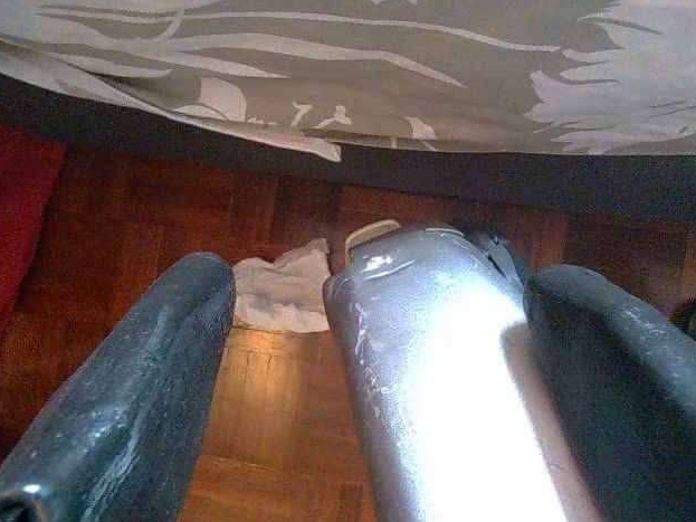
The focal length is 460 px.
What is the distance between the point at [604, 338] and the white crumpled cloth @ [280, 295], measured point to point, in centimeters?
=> 48.1 centimeters
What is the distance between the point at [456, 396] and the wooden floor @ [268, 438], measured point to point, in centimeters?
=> 52.4 centimeters
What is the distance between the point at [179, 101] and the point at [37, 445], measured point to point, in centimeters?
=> 25.4 centimeters
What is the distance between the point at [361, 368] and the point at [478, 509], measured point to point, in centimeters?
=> 4.4 centimeters
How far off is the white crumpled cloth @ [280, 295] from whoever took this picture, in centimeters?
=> 53.7 centimeters
